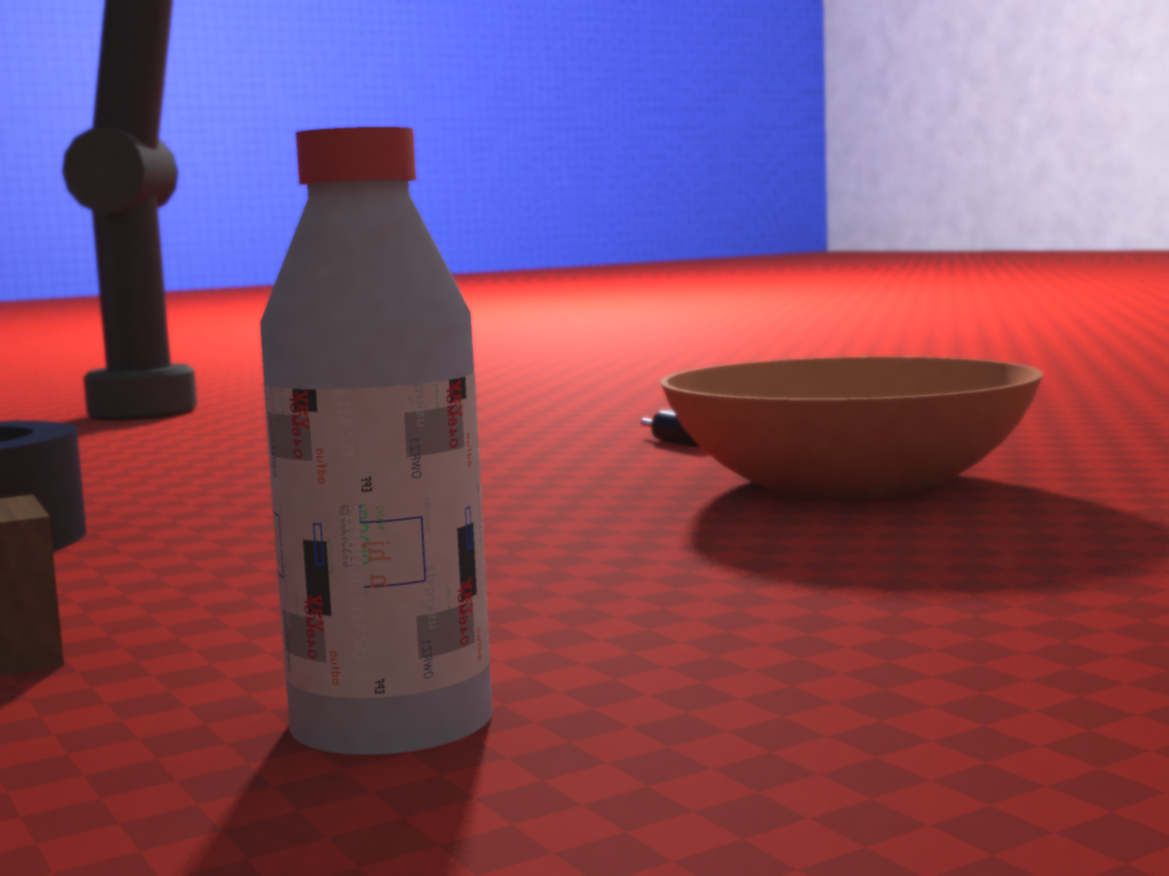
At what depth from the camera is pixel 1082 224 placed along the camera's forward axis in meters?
3.699

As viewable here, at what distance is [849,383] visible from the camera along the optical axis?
2.557 ft

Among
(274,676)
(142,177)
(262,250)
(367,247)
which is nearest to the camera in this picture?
(367,247)

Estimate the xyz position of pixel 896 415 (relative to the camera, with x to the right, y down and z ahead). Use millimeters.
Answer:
(132, -10, 614)

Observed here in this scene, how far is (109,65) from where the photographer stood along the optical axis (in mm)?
1035

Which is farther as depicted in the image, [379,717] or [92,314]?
[92,314]

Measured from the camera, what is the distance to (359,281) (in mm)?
356

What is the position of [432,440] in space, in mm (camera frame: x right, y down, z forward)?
(-38, 1, 364)

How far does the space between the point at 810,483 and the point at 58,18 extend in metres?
3.111

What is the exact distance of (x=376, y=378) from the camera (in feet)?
1.167

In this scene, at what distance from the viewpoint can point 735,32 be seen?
4277mm

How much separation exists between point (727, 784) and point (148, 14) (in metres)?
0.861

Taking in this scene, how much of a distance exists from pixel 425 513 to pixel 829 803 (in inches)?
4.73

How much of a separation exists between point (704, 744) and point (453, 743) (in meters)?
0.065

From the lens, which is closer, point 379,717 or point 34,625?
point 379,717

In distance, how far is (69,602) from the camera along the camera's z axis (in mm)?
538

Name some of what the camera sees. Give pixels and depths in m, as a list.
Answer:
- bottle (374, 461): 0.358 m

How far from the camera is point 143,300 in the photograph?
1.064m
